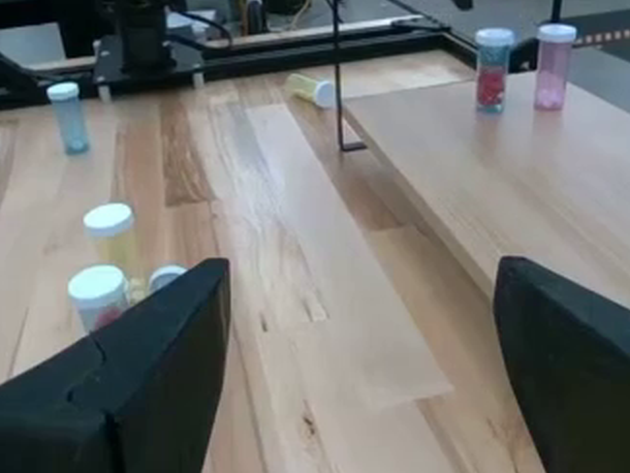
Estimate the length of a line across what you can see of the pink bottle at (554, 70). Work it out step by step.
Actual size ≈ 6.5 cm
Edge pixels: (552, 110), (558, 25)
Size in pixels = √((558 - 552)² + (110 - 25)²) = 85 px
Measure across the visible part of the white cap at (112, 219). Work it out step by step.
Actual size ≈ 2.6 cm
Edge pixels: (86, 226), (132, 214)
Size in pixels = √((132 - 86)² + (226 - 214)²) = 48 px
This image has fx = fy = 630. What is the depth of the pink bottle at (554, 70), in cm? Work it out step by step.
Distance from the camera = focal length × actual size / size in pixels = 630 × 6.5 / 85 = 48.2 cm
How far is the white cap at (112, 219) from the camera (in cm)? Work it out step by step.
Distance from the camera = focal length × actual size / size in pixels = 630 × 2.6 / 48 = 34.1 cm
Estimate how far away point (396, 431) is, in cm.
28.4
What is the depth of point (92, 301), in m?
0.289
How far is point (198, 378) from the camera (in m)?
0.084
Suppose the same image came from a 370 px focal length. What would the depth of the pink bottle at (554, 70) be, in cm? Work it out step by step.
Distance from the camera = focal length × actual size / size in pixels = 370 × 6.5 / 85 = 28.3 cm
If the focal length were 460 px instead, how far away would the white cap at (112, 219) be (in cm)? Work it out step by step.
Distance from the camera = focal length × actual size / size in pixels = 460 × 2.6 / 48 = 24.9 cm
